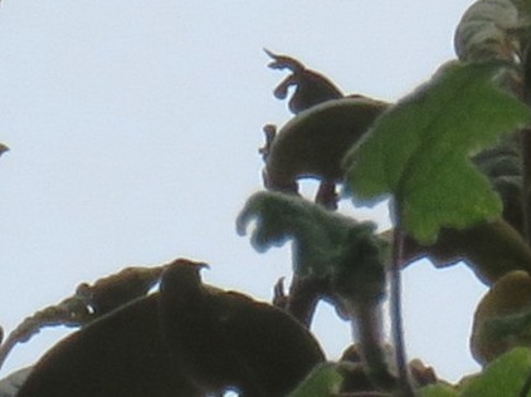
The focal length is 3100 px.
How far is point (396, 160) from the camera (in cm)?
63.6
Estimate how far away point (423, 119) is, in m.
0.632
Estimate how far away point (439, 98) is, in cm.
63.1
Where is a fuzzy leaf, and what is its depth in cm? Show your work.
Location: (438, 151)
Opposite edges: (395, 216), (496, 70)
Size in the image = sqrt((496 - 395)**2 + (216 - 70)**2) = 178 px
Physical size ~ 3.6 cm
Distance = focal length * physical size / size in the image = 3100 * 3.6 / 178 = 62.7 cm
